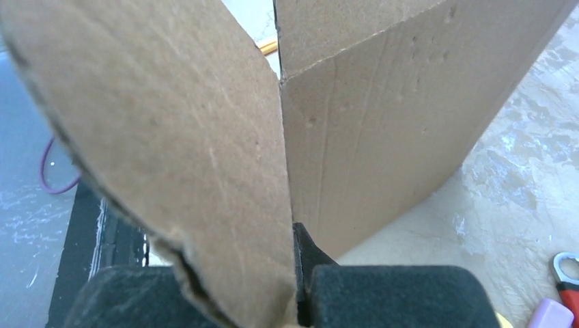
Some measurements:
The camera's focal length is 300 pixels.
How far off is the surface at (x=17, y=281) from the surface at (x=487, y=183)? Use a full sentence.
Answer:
The surface at (x=487, y=183) and the surface at (x=17, y=281) are 57.8 cm apart.
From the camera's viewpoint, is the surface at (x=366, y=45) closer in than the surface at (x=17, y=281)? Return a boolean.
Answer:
true
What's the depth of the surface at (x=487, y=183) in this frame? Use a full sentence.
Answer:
The surface at (x=487, y=183) sits 33.6 cm from the camera.
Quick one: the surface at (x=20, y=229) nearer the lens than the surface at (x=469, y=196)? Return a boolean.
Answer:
false
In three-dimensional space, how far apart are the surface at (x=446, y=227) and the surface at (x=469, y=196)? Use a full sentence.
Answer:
A string stretched from the surface at (x=446, y=227) to the surface at (x=469, y=196) would measure 4.9 cm.
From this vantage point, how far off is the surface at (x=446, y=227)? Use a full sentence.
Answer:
The surface at (x=446, y=227) has a depth from the camera of 31.9 cm.
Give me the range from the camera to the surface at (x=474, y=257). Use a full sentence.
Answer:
The camera sees the surface at (x=474, y=257) at a depth of 29.8 cm.
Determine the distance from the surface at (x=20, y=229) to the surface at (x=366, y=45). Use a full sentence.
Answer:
From the surface at (x=20, y=229) to the surface at (x=366, y=45) it is 51.3 cm.
